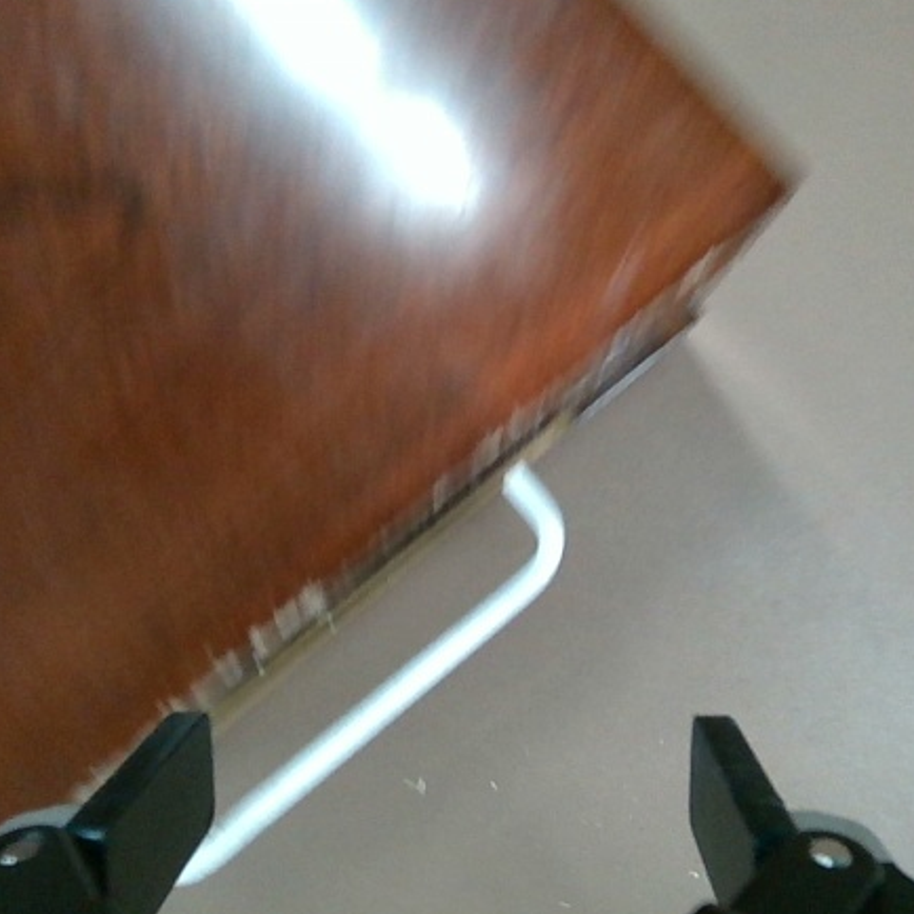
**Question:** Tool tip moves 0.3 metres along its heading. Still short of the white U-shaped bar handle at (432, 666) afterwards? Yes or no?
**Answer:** no

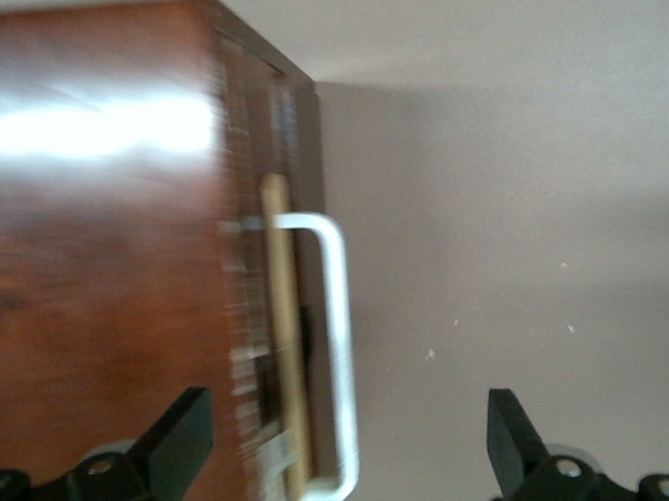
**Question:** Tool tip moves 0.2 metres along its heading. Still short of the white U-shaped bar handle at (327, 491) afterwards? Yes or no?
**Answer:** no

